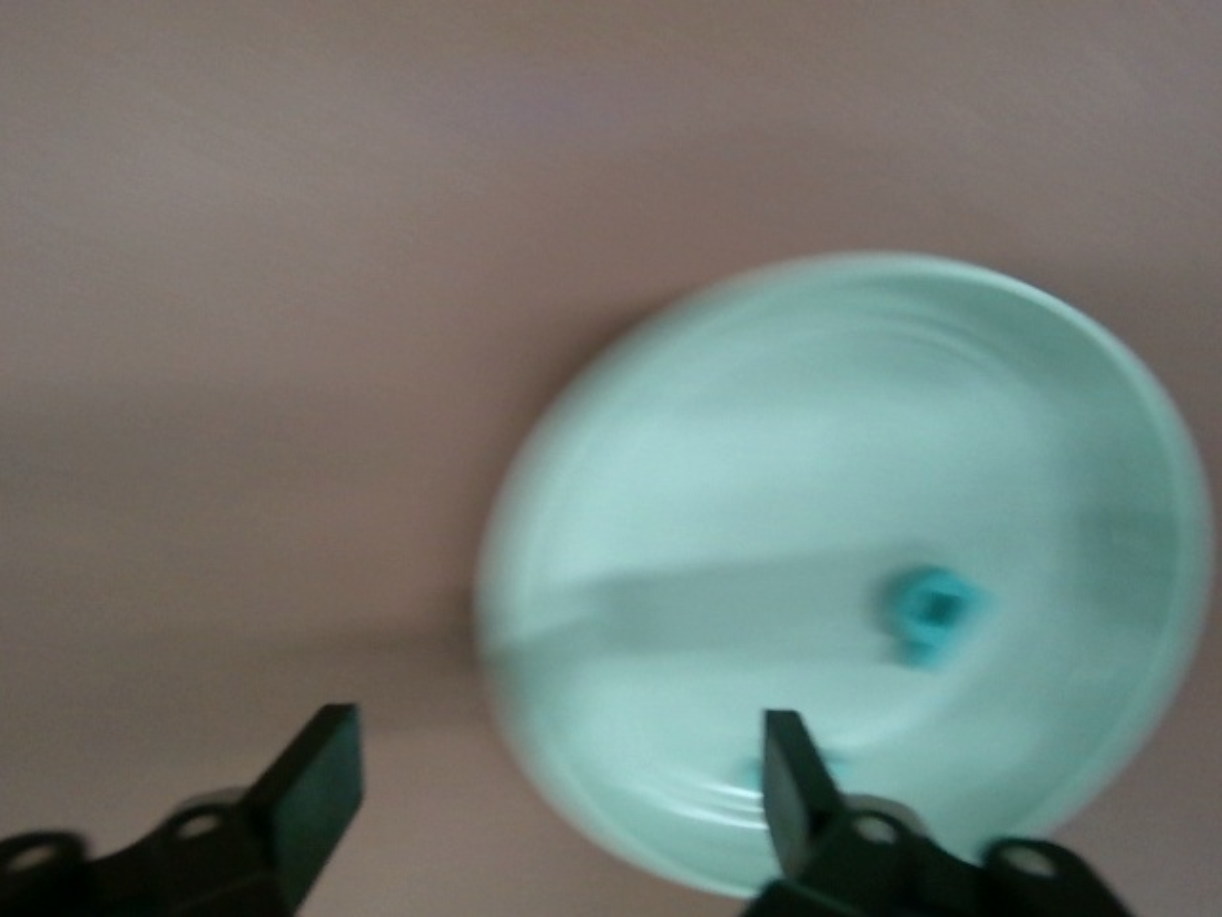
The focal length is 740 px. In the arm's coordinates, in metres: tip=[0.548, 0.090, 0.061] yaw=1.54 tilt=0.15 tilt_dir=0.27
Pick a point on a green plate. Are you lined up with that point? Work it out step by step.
Green plate: pixel (833, 434)
Spot straight below the gripper: (569, 615)
Error right in the picture ≈ 0.078 m
Error up in the picture ≈ 0.051 m
Picture right, in the arm's axes = (cos(yaw), sin(yaw)) = (cos(1.54), sin(1.54)) = (0.031, 1.000)
Picture up, in the arm's axes = (-sin(yaw), cos(yaw)) = (-1.000, 0.031)
Move = error right × picture right + error up × picture up = 0.078 × (0.031, 1.000) + 0.051 × (-1.000, 0.031) = (-0.049, 0.080) m
Goal = tip + move = (0.548, 0.090) + (-0.049, 0.080) = (0.499, 0.170) m
Distance to move = √((-0.049)² + 0.080²) = 0.094 m
Lined up (within 0.02 m)? 0.094 ≥ 0.02, so no
